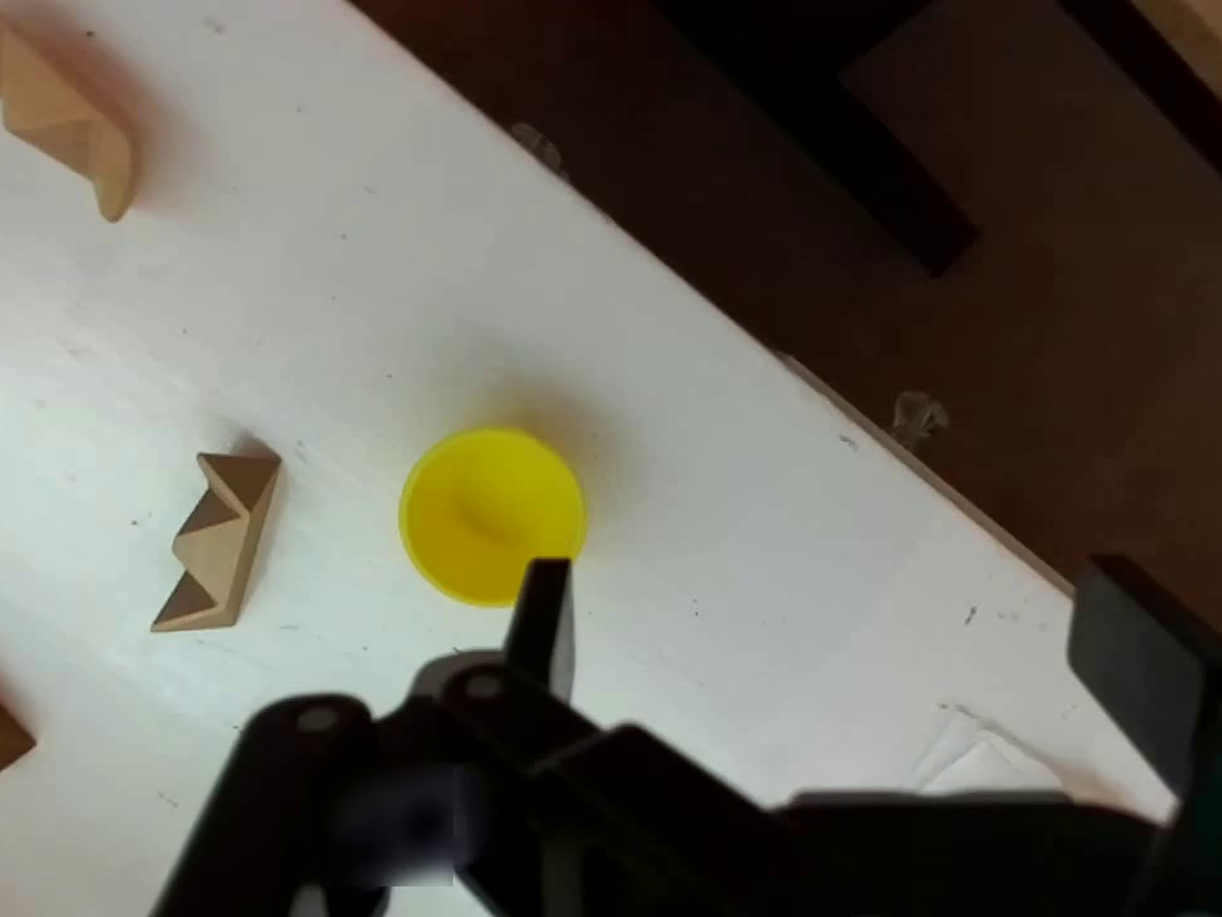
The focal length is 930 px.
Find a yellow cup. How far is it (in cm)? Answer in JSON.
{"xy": [490, 507], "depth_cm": 32.1}
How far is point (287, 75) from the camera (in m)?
0.295
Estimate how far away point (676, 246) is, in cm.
101.1
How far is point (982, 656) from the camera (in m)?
0.355
